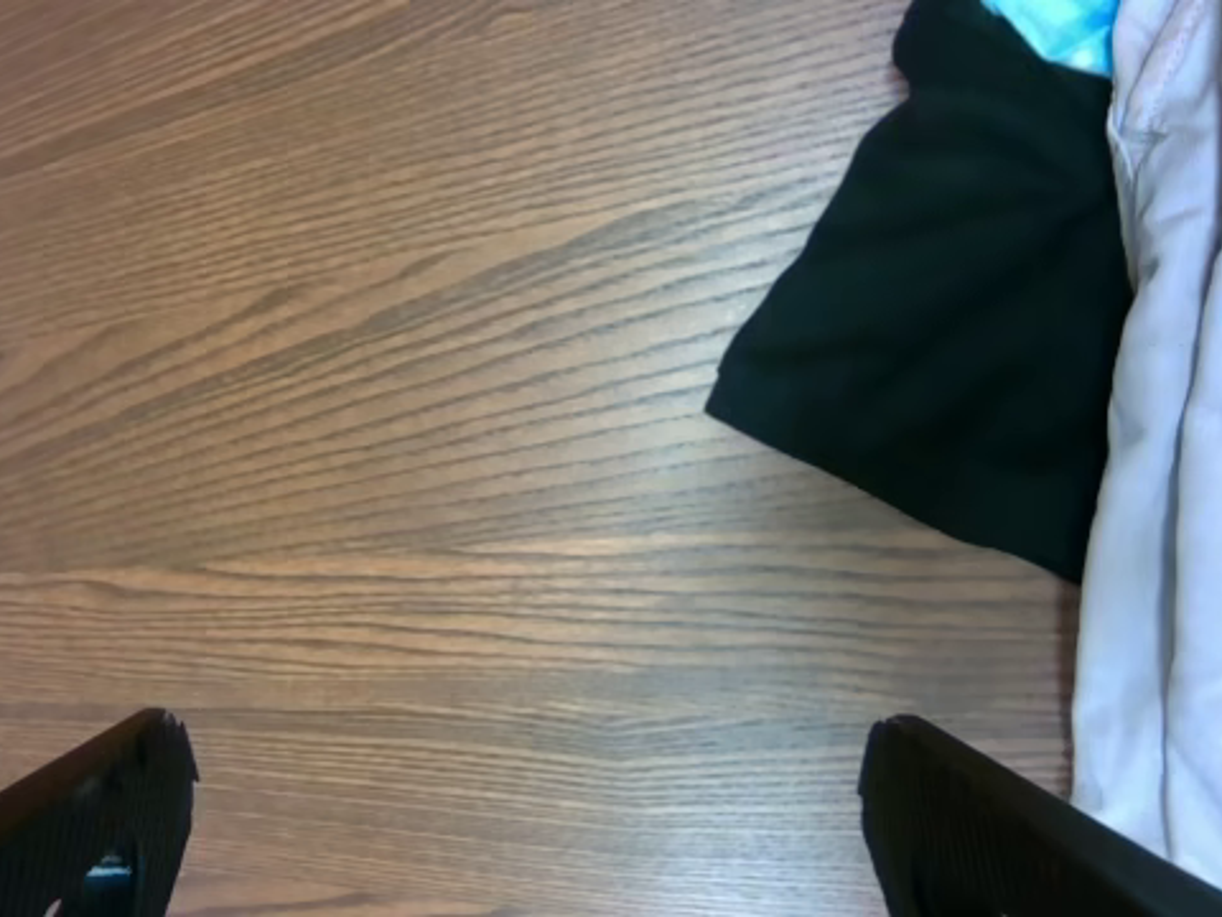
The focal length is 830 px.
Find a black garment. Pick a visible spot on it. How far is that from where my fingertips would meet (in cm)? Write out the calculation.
Where the fingertips would meet: at (522, 758), depth ≈ 9.5 cm
Black garment: at (920, 365), depth ≈ 26.3 cm
Ahead = object depth - fingertip depth = 26.3 - 9.5 = 16.8 cm
Right of the fingertips ≈ 12.7 cm
Down from the fingertips ≈ -6.4 cm
Distance = √(ahead² + right² + down²) = √(16.8² + 12.7² + (-6.4)²) = 22.0 cm
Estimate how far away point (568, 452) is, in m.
0.322
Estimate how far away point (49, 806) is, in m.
0.069
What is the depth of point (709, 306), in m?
0.296
